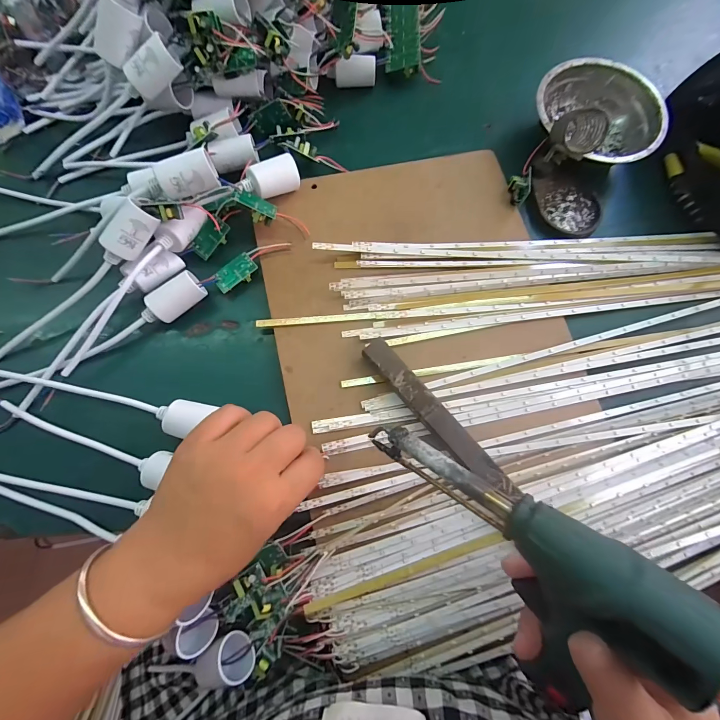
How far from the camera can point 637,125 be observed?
1.146ft

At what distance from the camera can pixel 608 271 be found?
0.321 metres

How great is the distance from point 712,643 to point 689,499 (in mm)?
193

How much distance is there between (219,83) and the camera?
31.4 cm

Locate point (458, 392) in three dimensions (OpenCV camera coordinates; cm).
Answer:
(8.4, 2.8, 28.7)

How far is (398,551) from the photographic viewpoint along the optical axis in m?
0.257

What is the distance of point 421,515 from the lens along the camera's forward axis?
0.865 feet

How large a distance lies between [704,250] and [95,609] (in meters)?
0.542

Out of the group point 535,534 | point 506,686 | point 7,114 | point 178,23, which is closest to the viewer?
point 535,534

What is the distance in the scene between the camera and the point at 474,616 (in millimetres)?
252

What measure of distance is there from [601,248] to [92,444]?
0.484 metres

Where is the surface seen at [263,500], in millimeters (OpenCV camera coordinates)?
(-54, 78, 187)

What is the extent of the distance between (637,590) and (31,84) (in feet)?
2.055

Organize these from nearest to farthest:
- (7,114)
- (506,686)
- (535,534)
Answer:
(535,534), (506,686), (7,114)

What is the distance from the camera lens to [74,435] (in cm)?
26.8

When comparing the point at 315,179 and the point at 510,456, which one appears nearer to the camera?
the point at 510,456

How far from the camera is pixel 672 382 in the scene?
29.6cm

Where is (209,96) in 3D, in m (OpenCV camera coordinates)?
(-0.148, -0.259, 0.329)

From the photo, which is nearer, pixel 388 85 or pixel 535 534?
pixel 535 534

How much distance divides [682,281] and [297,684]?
0.483 meters

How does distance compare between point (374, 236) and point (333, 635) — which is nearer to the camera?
point (333, 635)

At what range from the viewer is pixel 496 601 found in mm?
254

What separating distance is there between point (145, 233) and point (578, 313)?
0.385m
